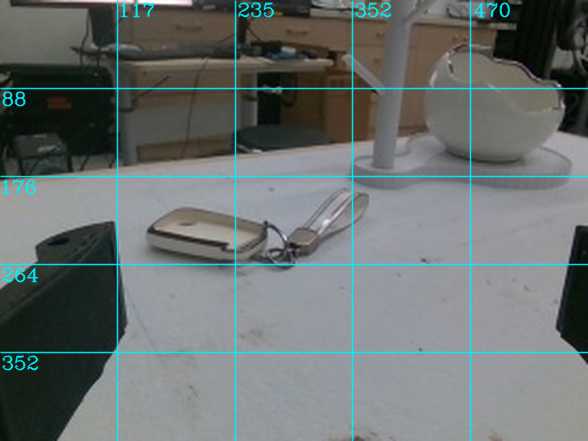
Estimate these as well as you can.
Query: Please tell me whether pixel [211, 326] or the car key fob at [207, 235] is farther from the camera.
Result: car key fob at [207, 235]
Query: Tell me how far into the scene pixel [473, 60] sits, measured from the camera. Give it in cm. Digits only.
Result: 48.0
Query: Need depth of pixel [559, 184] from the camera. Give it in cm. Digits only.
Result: 44.1
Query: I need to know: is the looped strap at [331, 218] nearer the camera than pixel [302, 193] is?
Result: Yes
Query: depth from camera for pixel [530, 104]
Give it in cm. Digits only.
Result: 46.9
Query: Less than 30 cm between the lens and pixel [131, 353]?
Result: Yes
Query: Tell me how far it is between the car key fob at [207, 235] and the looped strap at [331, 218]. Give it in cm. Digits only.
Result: 8.4
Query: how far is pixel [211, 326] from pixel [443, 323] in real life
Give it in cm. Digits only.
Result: 11.3
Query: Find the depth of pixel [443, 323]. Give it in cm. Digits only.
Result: 22.6
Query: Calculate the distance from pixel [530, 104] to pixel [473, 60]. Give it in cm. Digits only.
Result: 7.5
